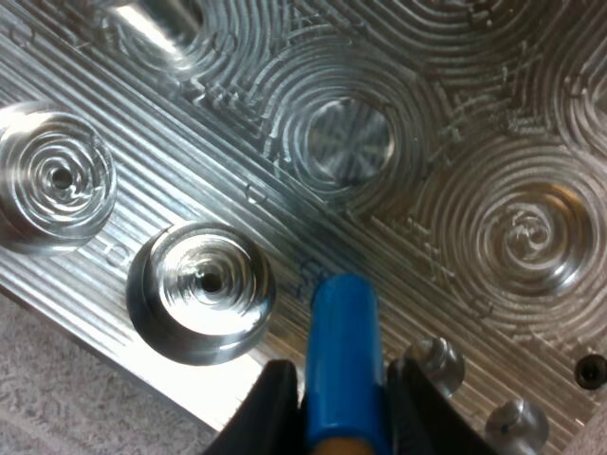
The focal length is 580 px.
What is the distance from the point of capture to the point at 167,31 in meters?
0.15

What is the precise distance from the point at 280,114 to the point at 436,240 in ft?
0.18

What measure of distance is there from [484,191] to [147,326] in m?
0.10

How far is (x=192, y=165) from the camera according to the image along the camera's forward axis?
15.8cm

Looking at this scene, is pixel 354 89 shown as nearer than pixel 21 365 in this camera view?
Yes

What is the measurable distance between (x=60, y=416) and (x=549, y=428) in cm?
17.9

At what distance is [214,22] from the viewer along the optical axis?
15.2cm

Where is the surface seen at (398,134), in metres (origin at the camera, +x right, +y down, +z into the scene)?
(0.024, -0.028, 0.159)

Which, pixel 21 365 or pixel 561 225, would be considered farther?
pixel 21 365

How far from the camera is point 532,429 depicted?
0.556ft

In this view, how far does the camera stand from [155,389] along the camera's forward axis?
0.17 metres

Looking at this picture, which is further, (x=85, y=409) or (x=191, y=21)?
(x=85, y=409)

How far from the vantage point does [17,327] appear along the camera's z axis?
224mm

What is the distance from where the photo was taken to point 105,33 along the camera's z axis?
0.499 feet

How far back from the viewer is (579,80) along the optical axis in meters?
0.16

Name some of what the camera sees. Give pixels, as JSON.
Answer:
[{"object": "bright blue cylinder", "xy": [342, 340]}]

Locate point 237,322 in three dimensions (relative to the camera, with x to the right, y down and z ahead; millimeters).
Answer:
(-21, 25, 166)

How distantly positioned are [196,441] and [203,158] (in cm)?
12.5
